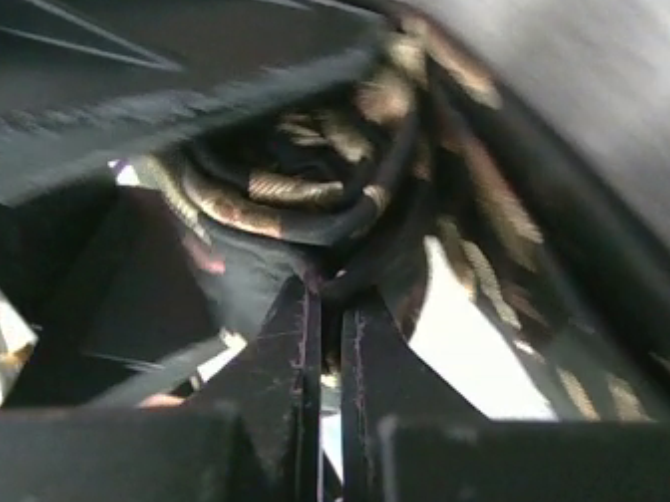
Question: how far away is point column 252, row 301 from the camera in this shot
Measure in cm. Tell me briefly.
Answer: From the lens, point column 252, row 301 is about 15.8 centimeters away.

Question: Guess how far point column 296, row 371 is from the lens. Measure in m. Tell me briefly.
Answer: Point column 296, row 371 appears at a camera distance of 0.098 meters.

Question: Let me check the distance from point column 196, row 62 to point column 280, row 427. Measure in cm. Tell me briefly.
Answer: From point column 196, row 62 to point column 280, row 427 it is 7.5 centimeters.

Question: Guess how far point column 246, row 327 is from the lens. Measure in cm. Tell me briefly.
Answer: Relative to the camera, point column 246, row 327 sits at a depth of 16.9 centimeters.

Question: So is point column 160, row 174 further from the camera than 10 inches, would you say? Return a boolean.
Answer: false

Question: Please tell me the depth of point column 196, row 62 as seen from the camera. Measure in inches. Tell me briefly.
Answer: Point column 196, row 62 sits 5.2 inches from the camera.

